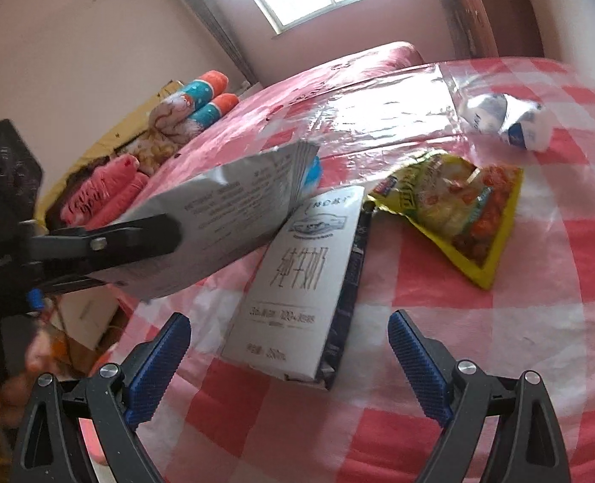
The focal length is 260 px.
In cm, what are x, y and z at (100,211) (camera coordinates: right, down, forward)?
(-121.1, -18.6, 127.0)

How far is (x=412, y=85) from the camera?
298 millimetres

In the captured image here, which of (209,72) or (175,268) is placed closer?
(175,268)

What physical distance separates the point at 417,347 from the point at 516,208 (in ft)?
0.395

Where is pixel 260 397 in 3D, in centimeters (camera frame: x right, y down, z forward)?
(-2.2, 9.3, 13.5)

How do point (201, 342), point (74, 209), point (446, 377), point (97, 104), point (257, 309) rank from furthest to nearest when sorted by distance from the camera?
point (97, 104)
point (74, 209)
point (201, 342)
point (257, 309)
point (446, 377)

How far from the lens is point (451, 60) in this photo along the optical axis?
1645 mm

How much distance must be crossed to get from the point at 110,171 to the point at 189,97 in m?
0.795

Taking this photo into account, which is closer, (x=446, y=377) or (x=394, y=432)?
(x=446, y=377)

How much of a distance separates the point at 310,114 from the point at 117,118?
7.523ft

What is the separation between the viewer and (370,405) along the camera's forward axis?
0.105 m

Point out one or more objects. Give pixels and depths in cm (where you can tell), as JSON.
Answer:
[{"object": "yellow crumpled snack wrapper", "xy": [456, 213], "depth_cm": 13.2}, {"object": "small crushed white-and-blue packet", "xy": [511, 122]}, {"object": "grey rectangular milk carton", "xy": [303, 277], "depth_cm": 14.8}]

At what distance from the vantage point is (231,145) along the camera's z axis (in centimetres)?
95.1

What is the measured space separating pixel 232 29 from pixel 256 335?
3271 mm

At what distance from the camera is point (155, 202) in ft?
0.359

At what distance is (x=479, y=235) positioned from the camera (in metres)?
0.121

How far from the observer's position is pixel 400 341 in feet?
0.322

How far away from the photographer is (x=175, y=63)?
2078mm
